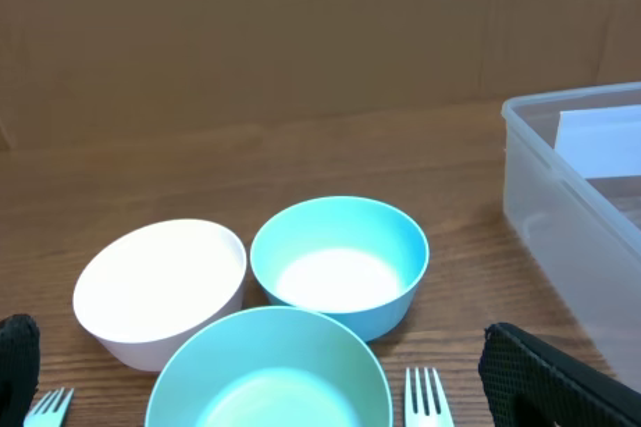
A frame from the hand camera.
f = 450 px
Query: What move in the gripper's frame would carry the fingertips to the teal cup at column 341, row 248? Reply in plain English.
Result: The hand-frame displacement from the fingertips to the teal cup at column 341, row 248 is 6 cm to the right, 14 cm down and 24 cm forward.
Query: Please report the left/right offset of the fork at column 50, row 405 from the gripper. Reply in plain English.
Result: 13 cm to the left or so.
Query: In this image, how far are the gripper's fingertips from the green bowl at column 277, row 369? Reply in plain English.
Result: The gap is 20 cm.
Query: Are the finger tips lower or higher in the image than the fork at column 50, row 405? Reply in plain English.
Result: In the image, the finger tips appear higher than the fork at column 50, row 405.
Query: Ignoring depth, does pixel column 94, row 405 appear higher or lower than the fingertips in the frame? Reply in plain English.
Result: In the frame, pixel column 94, row 405 appears lower than the fingertips.
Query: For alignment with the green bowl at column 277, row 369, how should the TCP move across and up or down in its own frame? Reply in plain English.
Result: Aligning the claw with the green bowl at column 277, row 369 in gripper coordinates takes 1 cm to the right and 15 cm down.
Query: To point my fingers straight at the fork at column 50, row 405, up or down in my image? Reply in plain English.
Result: Shift down, then it points at the fork at column 50, row 405.
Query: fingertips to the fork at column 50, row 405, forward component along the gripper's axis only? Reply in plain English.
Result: 12 cm.
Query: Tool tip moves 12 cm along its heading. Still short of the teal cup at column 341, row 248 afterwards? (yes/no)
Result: yes
